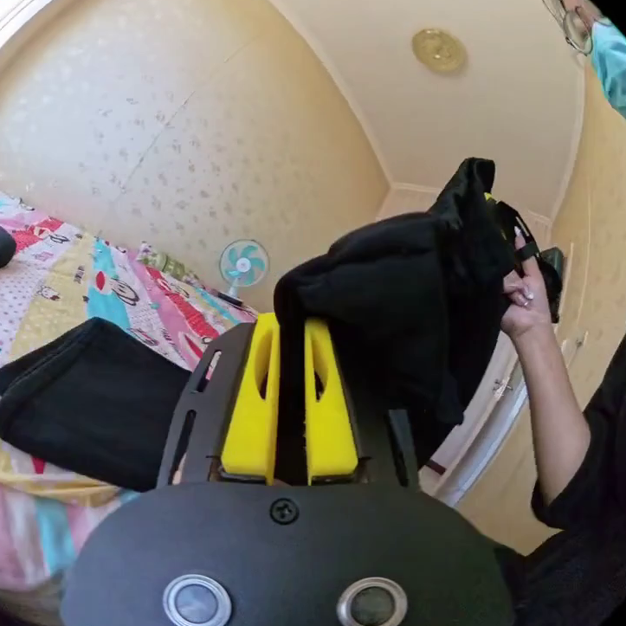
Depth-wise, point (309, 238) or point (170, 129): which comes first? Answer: Point (170, 129) is closest.
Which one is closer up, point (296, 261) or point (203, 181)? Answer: It looks like point (203, 181) is nearer.
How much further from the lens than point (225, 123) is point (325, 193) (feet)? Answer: 3.3 feet behind.
